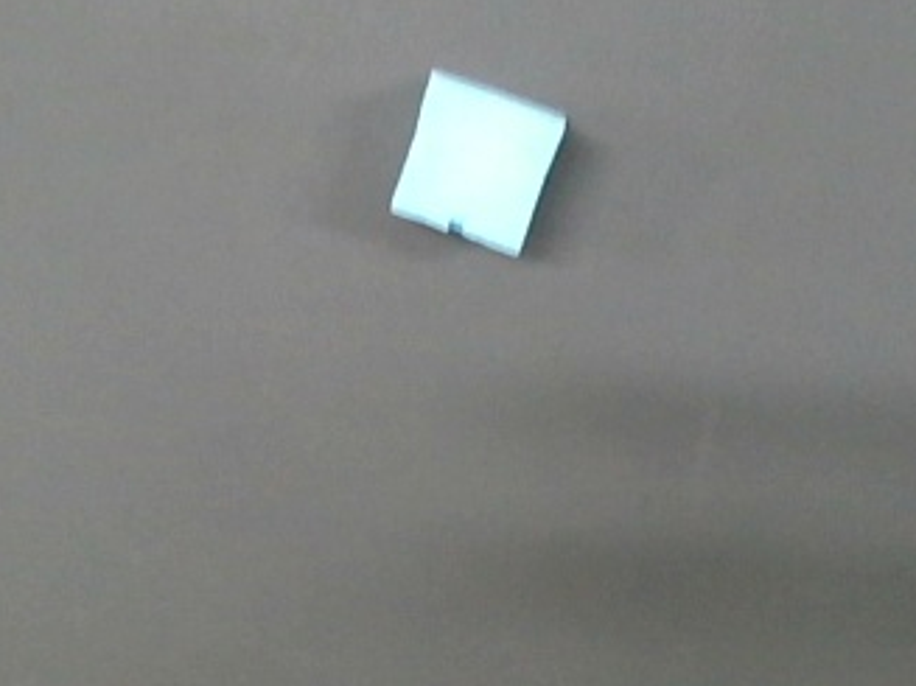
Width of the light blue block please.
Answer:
5.9 cm
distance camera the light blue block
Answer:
46.5 cm
